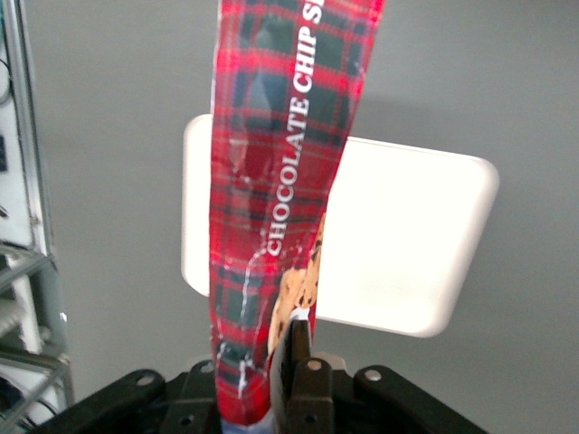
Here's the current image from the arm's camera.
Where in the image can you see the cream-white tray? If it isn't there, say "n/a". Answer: x=407, y=244
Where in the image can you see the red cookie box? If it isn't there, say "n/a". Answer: x=271, y=163
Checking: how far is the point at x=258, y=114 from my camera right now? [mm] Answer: It's about 76 millimeters away.
